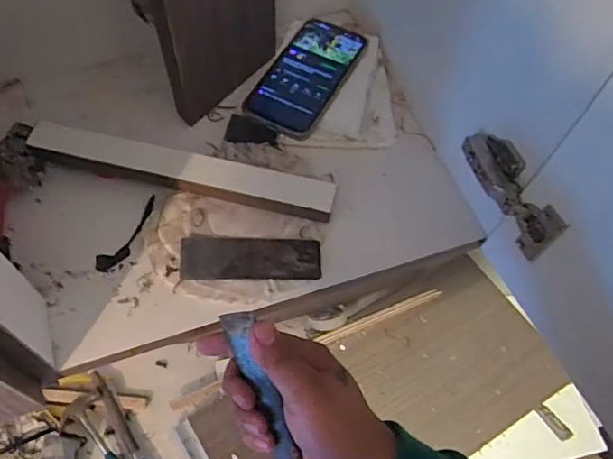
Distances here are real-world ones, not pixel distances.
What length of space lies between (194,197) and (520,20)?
32.3cm

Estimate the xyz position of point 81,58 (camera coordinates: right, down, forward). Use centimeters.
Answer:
(-26.0, -19.6, 59.9)

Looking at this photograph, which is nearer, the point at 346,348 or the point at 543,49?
the point at 543,49

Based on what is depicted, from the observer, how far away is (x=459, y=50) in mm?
521

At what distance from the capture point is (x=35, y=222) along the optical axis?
50.7 centimetres

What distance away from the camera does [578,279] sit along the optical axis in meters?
0.43

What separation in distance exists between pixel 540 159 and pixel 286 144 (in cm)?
25.6

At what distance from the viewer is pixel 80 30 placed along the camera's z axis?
584 mm

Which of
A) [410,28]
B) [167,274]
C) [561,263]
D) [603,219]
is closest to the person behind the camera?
[603,219]

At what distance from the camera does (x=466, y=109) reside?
0.53m

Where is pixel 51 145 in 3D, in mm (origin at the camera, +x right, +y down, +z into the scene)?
(-265, -86, 530)

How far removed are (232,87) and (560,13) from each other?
0.34 meters

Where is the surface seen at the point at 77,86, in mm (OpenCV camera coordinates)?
(-269, -166, 606)

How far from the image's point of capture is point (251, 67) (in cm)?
61.3

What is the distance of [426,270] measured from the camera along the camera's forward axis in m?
1.14

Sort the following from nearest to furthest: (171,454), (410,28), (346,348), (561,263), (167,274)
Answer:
(561,263) → (167,274) → (410,28) → (171,454) → (346,348)

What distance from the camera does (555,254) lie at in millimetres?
446

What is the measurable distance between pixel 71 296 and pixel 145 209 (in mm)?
111

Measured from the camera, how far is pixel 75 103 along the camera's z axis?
60.5 centimetres

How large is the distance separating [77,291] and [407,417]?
2.494 ft

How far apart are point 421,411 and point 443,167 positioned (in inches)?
24.65

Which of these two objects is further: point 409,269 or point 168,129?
point 409,269
